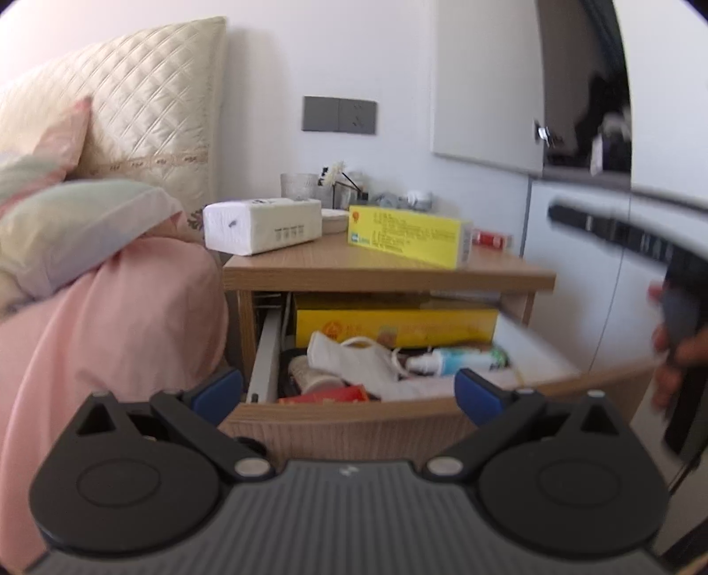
Which way the quilted headboard located at column 153, row 84 moves to reach the yellow box located at column 438, row 240, left or right in the image: right.
Since the white tissue box located at column 252, row 226 won't move, the yellow box located at column 438, row 240 must go to the left in the image to meet it.
Considering only the image's vertical axis, the way the white tissue box located at column 252, row 226 lies from the quilted headboard located at column 153, row 84 is down.
the on-screen vertical direction for getting the quilted headboard located at column 153, row 84 to the yellow box located at column 438, row 240 is down
